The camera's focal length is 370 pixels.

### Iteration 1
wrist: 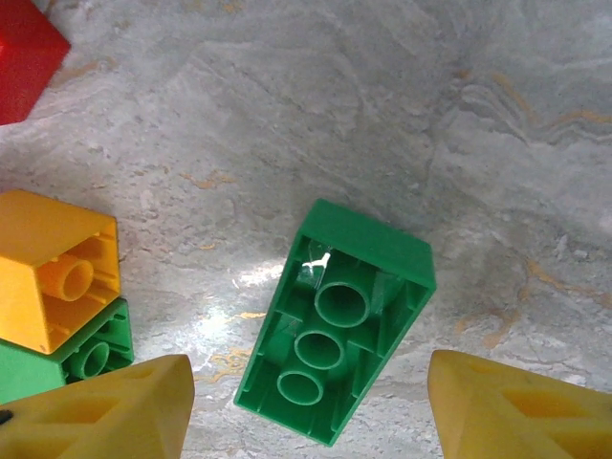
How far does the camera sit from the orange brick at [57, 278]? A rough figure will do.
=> Looks like 11 cm.
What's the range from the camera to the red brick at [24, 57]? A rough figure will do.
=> Roughly 9 cm from the viewpoint.
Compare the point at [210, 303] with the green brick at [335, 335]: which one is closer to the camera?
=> The green brick at [335, 335] is nearer the lens.

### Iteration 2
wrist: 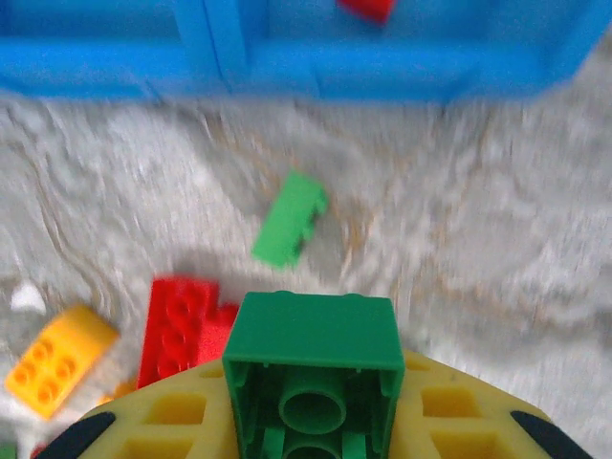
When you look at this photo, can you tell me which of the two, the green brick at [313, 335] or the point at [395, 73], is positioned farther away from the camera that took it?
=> Probably the point at [395, 73].
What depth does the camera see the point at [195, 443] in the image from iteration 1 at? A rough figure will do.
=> Maybe 16 cm.
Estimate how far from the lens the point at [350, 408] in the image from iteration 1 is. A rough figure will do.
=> Its depth is about 10 cm.

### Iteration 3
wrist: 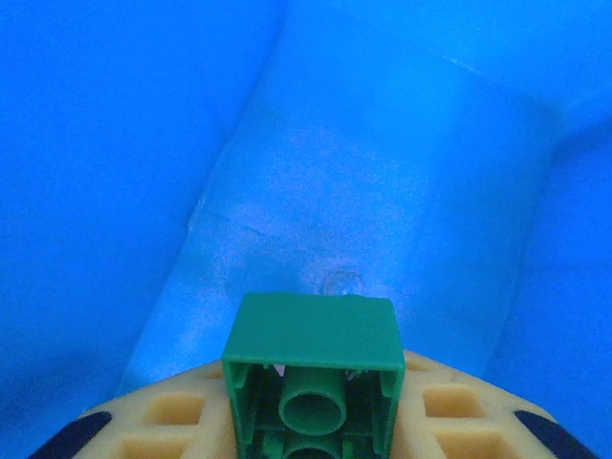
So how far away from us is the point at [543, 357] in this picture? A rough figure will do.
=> It's roughly 12 cm from the lens.

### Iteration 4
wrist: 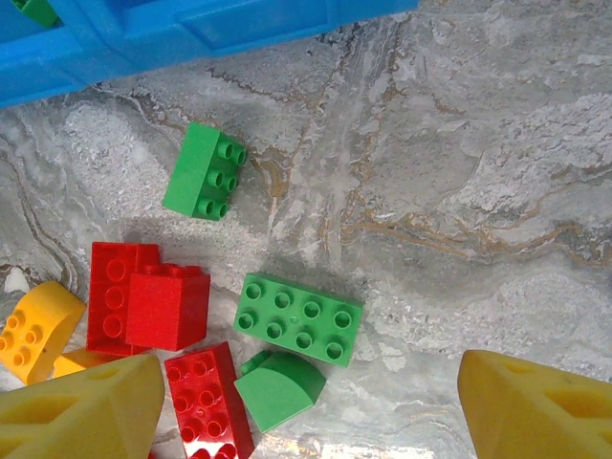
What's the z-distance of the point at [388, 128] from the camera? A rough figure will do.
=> About 20 cm.
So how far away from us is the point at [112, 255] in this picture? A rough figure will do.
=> Estimated at 22 cm.
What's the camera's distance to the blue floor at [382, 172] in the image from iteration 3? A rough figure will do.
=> Roughly 15 cm from the viewpoint.
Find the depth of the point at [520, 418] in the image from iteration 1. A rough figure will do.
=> 6 cm or so.
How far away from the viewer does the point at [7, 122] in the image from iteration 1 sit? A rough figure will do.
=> I'd say 11 cm.
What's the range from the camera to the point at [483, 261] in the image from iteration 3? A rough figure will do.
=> 15 cm, roughly.
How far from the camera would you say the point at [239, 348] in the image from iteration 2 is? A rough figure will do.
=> I'd estimate 6 cm.
